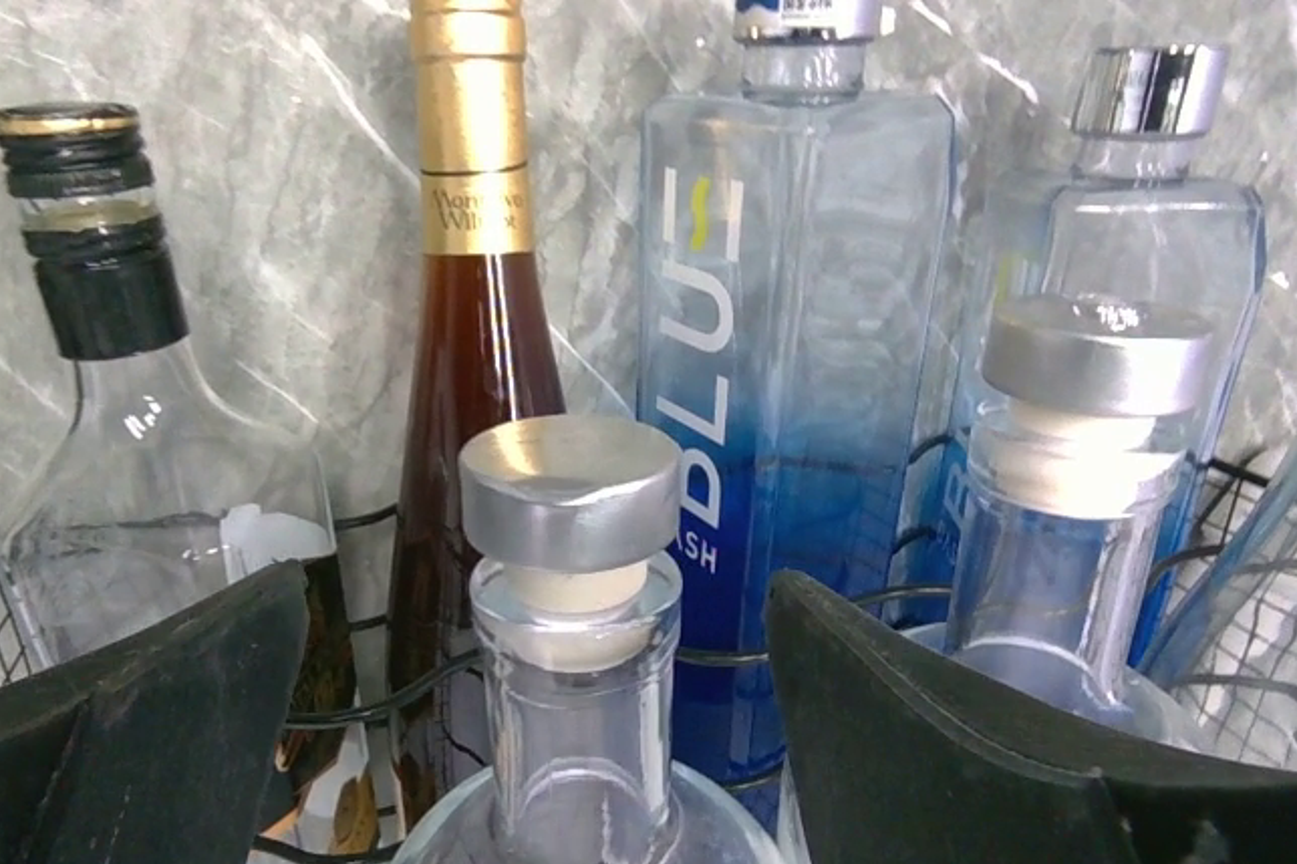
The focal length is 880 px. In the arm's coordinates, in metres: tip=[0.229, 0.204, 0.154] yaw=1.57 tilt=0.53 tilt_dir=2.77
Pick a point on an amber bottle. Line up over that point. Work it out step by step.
Amber bottle: at (486, 377)
Going straight down, the gripper lands at: (530, 589)
Gap right in the picture ~ 0.005 m, after correcting for the viewing angle (in raw pixels, the point is left of the landing spot)
Gap up in the picture ~ 0.011 m
Picture right, in the arm's axes = (cos(yaw), sin(yaw)) = (cos(1.57), sin(1.57)) = (0.001, 1.000)
Picture up, in the arm's axes = (-sin(yaw), cos(yaw)) = (-1.000, 0.001)
Move = gap right * picture right + gap up * picture up = 0.005 * (0.001, 1.000) + 0.011 * (-1.000, 0.001) = (-0.011, 0.005) m
Target = tip + move = (0.229, 0.204) + (-0.011, 0.005) = (0.218, 0.209) m
Distance to move = sqrt((-0.011)**2 + 0.005**2) = 0.012 m
Lined up to begin with (within 0.02 m)? 0.012 < 0.02, so yes
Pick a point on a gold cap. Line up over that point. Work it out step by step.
Gold cap: at (59, 119)
Going straight down, the gripper lands at: (530, 589)
Gap right in the picture ~ -0.082 m
Gap up in the picture ~ 0.075 m
Picture right, in the arm's axes = (cos(yaw), sin(yaw)) = (cos(1.57), sin(1.57)) = (0.001, 1.000)
Picture up, in the arm's axes = (-sin(yaw), cos(yaw)) = (-1.000, 0.001)
Move = gap right * picture right + gap up * picture up = -0.082 * (0.001, 1.000) + 0.075 * (-1.000, 0.001) = (-0.075, -0.082) m
Target = tip + move = (0.229, 0.204) + (-0.075, -0.082) = (0.154, 0.122) m
Distance to move = sqrt((-0.075)**2 + (-0.082)**2) = 0.111 m
Lined up to begin with (within 0.02 m)? 0.111 >= 0.02, so no
